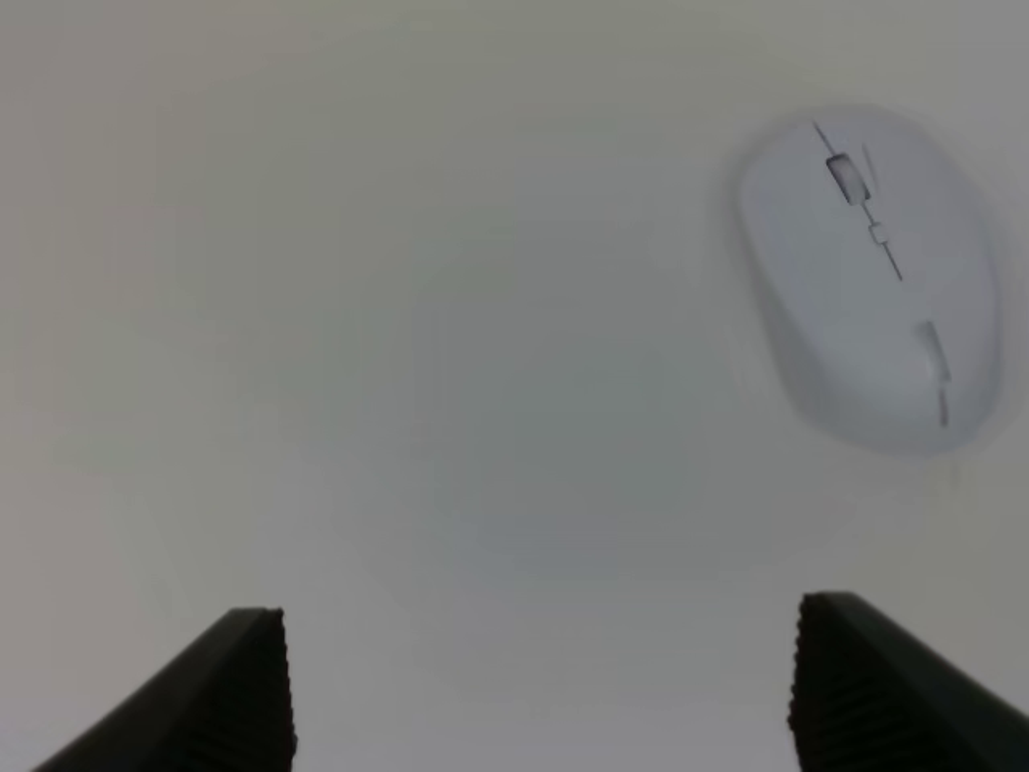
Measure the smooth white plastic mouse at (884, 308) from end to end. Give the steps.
Real size ≈ 10.6 cm
Edges: (836, 108), (920, 452)
Size in the image = sqrt((920 - 836)^2 + (452 - 108)^2) = 354 px
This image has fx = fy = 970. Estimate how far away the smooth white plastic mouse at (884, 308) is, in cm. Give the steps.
Distance = focal length * real size / size in the image = 970 * 10.6 / 354 = 29.0 cm
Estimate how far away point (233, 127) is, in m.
0.301
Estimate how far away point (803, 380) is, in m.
0.286
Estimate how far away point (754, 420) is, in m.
0.296
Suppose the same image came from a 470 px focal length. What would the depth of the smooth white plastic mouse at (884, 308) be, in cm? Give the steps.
Distance = focal length * real size / size in the image = 470 * 10.6 / 354 = 14.1 cm
